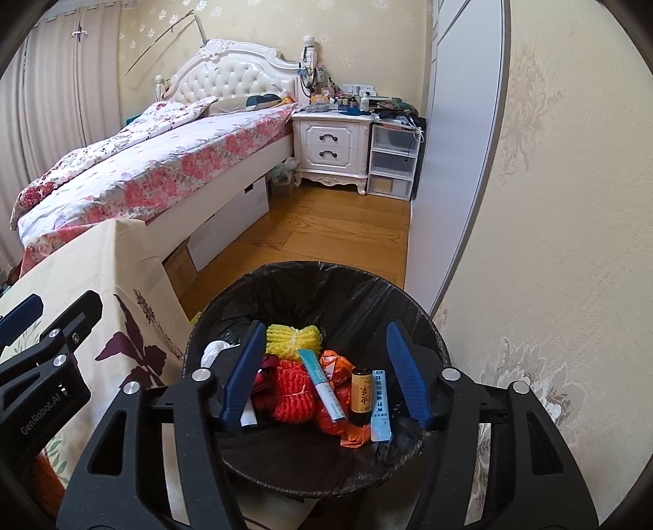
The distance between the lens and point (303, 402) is 22.9 centimeters.
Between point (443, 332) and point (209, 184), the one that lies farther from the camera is point (209, 184).
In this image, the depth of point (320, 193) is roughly 173.1 centimeters.
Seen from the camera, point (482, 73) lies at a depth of 24.4 centimeters.
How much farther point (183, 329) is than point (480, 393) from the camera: 43.2 centimeters.
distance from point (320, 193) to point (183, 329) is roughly 142.2 centimeters
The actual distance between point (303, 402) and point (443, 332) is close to 22.6 centimeters.
